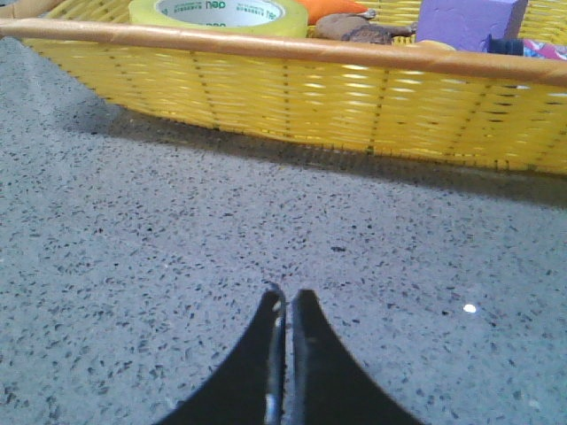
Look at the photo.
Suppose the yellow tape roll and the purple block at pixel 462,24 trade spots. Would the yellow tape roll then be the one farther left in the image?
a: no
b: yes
a

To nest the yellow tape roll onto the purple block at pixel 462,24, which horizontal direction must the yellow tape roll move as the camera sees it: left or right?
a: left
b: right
b

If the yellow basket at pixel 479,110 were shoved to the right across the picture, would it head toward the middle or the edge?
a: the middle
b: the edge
b

